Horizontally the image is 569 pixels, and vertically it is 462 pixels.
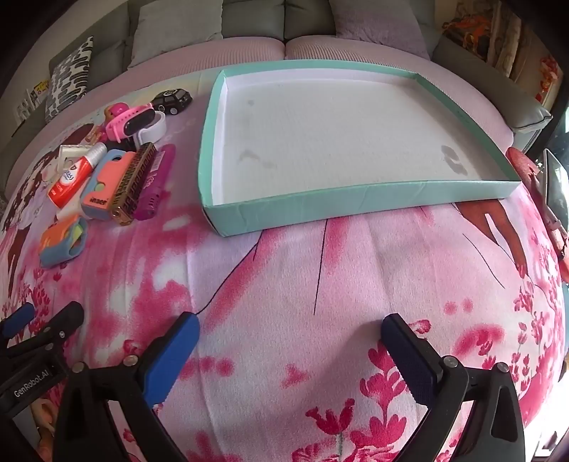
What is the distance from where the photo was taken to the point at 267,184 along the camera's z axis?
0.467 ft

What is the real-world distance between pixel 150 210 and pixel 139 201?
0.015 meters

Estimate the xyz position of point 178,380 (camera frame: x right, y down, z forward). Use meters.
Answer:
(-0.057, 0.067, 0.089)

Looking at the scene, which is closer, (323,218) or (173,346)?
(173,346)

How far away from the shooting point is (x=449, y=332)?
0.098 m

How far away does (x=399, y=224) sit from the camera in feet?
0.427

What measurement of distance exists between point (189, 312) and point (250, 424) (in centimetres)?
6.5

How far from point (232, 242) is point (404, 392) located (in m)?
0.129

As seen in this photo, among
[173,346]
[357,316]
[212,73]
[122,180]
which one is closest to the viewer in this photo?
[173,346]

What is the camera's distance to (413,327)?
0.332ft

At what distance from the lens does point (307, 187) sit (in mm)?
140

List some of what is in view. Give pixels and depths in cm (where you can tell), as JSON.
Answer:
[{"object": "shallow teal cardboard tray", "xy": [355, 198], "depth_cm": 11.4}, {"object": "tray stand grey sofa cushions", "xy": [177, 32]}, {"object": "pink floral bedspread", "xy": [302, 284], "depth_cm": 11.4}]

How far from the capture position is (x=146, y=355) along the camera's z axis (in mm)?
67

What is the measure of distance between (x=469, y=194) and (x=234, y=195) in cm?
18.1

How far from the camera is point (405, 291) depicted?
111 millimetres

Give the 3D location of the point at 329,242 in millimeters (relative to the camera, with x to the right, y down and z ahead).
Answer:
(23, -5, 125)

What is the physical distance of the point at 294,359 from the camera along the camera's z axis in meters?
0.096

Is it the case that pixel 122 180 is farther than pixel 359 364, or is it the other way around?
pixel 122 180
